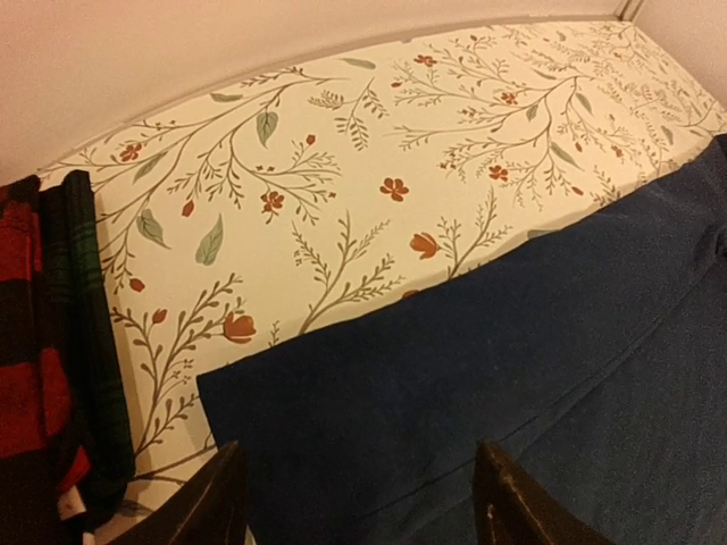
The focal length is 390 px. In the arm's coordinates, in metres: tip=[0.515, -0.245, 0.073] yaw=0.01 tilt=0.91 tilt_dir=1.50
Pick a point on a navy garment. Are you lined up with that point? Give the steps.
Navy garment: pixel (574, 352)
Going straight down, the gripper lands at: (346, 457)
Gap right in the image ≈ 0.123 m
Gap up in the image ≈ 0.046 m
Image right, in the arm's axes = (cos(yaw), sin(yaw)) = (cos(0.01), sin(0.01)) = (1.000, 0.010)
Image up, in the arm's axes = (-sin(yaw), cos(yaw)) = (-0.010, 1.000)
Move = gap right * image right + gap up * image up = 0.123 * (1.000, 0.010) + 0.046 * (-0.010, 1.000) = (0.123, 0.047) m
Target = tip + move = (0.515, -0.245) + (0.123, 0.047) = (0.638, -0.198) m
Length of the move = sqrt(0.123^2 + 0.047^2) = 0.132 m
Lined up (within 0.02 m)? 0.132 >= 0.02, so no
